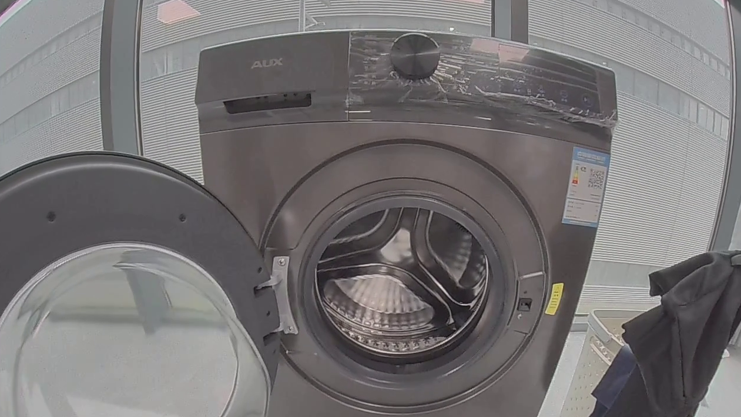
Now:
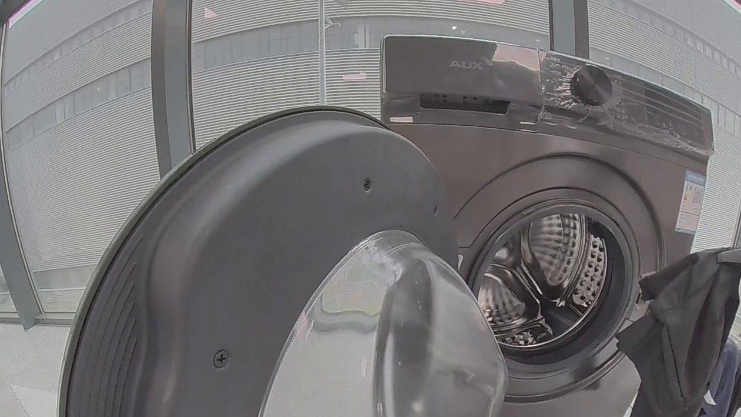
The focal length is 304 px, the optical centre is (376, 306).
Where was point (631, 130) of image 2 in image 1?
[479, 101]
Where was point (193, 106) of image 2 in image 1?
[145, 111]
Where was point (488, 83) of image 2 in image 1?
[293, 77]
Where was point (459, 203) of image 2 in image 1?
[275, 204]
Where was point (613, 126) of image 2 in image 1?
[449, 99]
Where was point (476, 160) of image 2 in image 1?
[286, 158]
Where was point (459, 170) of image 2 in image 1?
[271, 171]
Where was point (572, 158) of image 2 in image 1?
[400, 143]
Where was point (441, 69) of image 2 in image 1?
[244, 72]
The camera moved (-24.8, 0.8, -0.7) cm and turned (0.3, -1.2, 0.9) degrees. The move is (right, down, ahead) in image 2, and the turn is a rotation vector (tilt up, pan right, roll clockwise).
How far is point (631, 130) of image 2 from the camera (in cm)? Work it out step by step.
Match in image 1: (479, 101)
Lens distortion: too large to triangulate
Estimated depth ≈ 32.6 cm
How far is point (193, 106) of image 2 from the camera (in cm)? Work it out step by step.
Match in image 1: (145, 111)
Lens distortion: too large to triangulate
Estimated depth ≈ 96.1 cm
